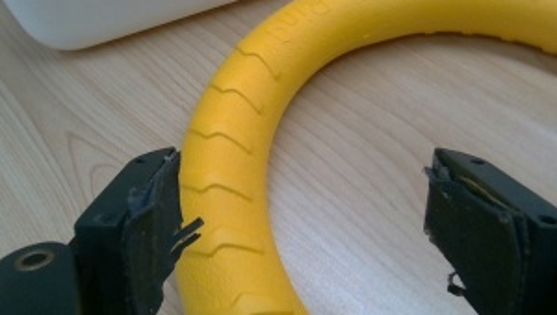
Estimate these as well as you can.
Depth to the spot at <208, 41>, please. Give it in metres.
Answer:
0.26
Find the distance between the spot at <346, 88> and the camera. Give it in metres.
Answer:
0.23
Where along the depth axis is the spot at <429, 69>, counting from the camera? Give it in metres.
Answer:
0.24
How far does the camera sit from the spot at <51, 54>? Give it in metres.
Answer:
0.26
